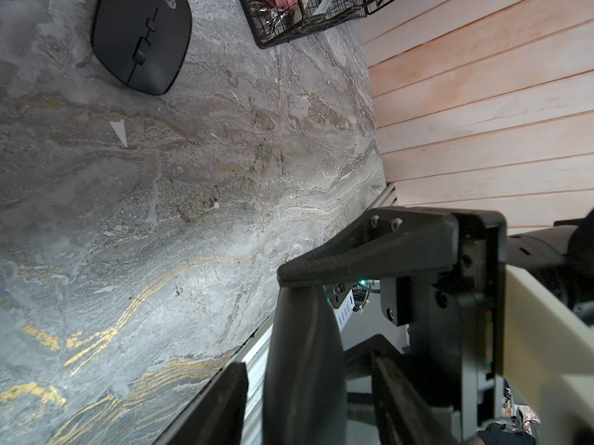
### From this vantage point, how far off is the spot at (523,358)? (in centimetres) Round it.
10 centimetres.

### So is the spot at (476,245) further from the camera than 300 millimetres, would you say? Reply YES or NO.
NO.

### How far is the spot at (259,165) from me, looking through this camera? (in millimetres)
305 millimetres.

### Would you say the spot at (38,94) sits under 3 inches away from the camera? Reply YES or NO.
NO.

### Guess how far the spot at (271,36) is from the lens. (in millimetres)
301 millimetres.

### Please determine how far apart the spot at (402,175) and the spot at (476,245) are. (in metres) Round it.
0.59 metres.

